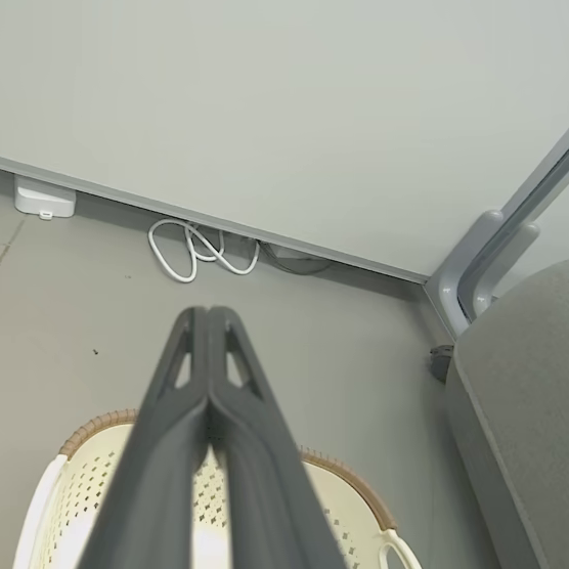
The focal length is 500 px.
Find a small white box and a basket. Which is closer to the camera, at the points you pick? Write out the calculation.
Small white box: pixel (47, 201), depth ≈ 80.0 cm
Basket: pixel (357, 525), depth ≈ 44.2 cm
Compare the depths: 44.2 < 80.0
Answer: basket
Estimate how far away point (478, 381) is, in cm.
64.4
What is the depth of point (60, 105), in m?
0.700
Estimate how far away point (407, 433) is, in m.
0.730
